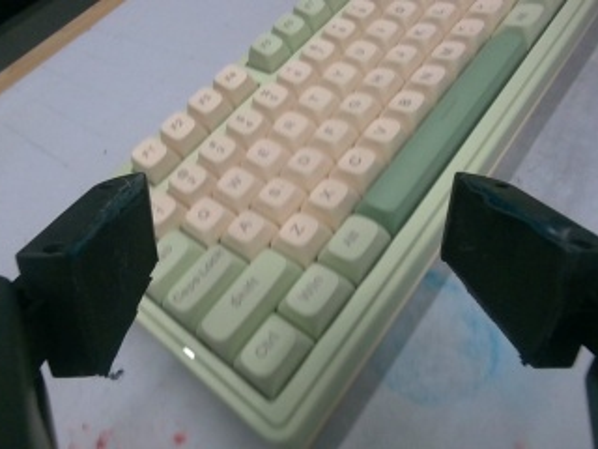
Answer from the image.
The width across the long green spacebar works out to 0.016 m.
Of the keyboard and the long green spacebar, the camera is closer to the long green spacebar.
